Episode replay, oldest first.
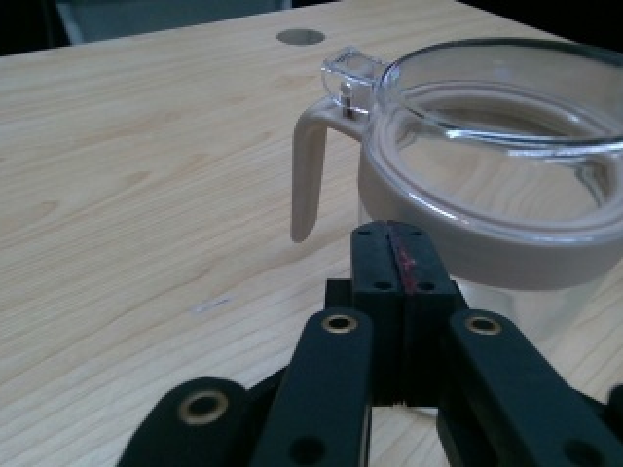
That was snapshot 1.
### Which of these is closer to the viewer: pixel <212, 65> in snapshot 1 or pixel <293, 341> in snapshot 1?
Looks like pixel <293, 341> in snapshot 1.

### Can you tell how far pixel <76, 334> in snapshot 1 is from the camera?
18.3 centimeters from the camera.

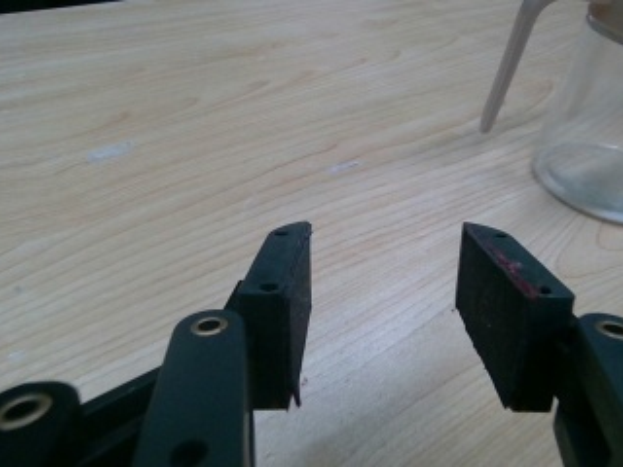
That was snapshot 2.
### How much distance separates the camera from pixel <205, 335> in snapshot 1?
Looks like 18.1 centimeters.

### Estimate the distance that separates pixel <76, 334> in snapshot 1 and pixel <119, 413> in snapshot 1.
It's about 4.4 centimeters.

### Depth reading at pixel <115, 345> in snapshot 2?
Its depth is about 15.0 centimeters.

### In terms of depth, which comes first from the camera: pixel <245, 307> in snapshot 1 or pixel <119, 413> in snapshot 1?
Pixel <119, 413> in snapshot 1.

